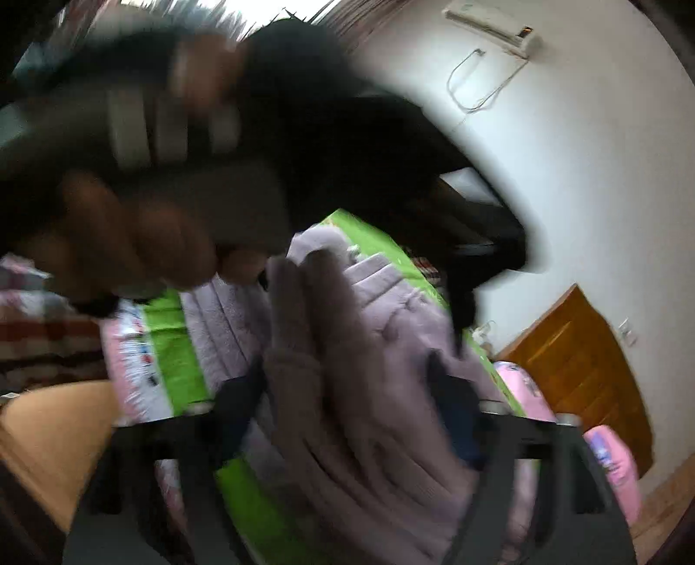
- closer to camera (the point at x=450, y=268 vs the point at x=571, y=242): the point at x=450, y=268
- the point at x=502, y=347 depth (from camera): 57.4 inches
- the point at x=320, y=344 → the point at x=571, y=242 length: 68.5 inches
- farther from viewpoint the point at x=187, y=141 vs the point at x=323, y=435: the point at x=323, y=435
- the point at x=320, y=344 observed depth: 4.6 inches
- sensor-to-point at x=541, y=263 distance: 51.5 inches
